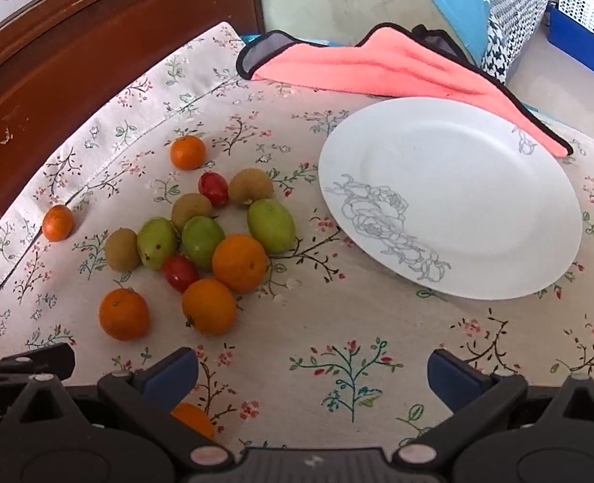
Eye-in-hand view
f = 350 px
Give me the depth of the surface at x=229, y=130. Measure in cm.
Maybe 30.4 centimetres.

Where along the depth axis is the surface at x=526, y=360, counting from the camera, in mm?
Approximately 165 millimetres.

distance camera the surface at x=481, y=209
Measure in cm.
It's 22.6 centimetres away.

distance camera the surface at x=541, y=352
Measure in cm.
That's 16.6 centimetres.

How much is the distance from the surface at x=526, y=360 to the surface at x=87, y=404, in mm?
Approximately 210 millimetres.

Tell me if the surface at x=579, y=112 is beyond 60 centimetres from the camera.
yes

